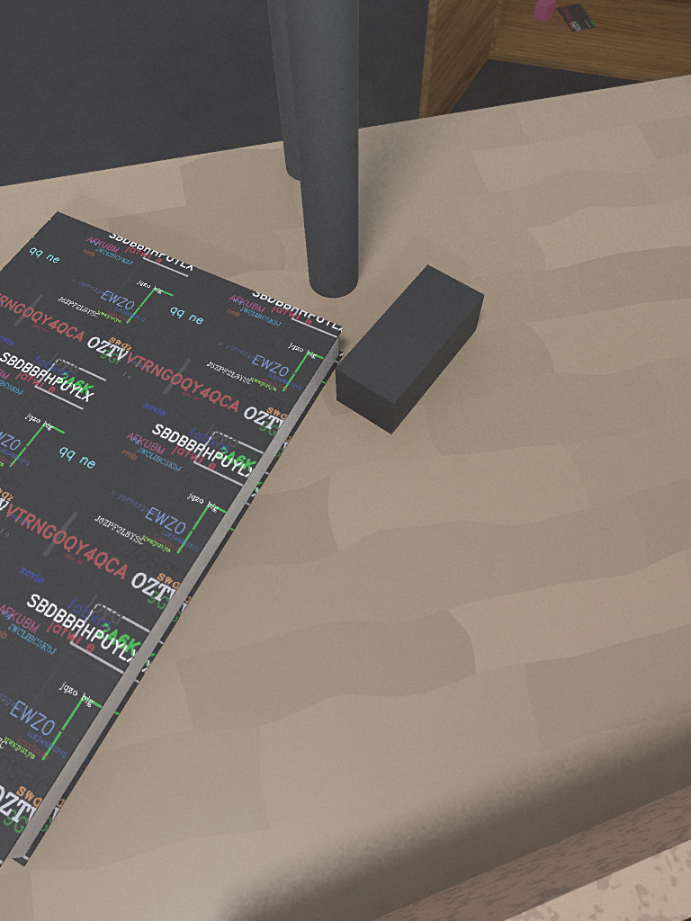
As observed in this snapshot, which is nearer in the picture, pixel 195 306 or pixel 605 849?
pixel 605 849

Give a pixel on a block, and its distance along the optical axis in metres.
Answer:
(408, 348), 0.261 metres

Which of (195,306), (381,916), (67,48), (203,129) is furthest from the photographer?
(67,48)

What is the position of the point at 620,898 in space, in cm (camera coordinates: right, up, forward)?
(5.4, -8.6, 13.6)

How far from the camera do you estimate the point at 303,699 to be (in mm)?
226

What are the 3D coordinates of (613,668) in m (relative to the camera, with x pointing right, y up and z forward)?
(0.088, -0.069, 0.229)

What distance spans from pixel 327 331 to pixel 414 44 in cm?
144.6

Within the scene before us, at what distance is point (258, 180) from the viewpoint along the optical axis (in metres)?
0.335

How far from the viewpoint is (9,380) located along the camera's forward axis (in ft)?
0.862

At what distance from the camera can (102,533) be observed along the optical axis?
0.768 ft

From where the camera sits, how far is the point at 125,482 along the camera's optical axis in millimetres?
243

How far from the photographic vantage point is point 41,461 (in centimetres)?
24.7

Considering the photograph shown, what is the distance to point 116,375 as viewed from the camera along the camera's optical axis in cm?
26.3

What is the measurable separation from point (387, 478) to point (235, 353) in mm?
76

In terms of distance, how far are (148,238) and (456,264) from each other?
0.141 meters

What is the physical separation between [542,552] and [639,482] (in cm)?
4.8

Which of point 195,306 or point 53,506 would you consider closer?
point 53,506

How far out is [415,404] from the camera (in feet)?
0.902
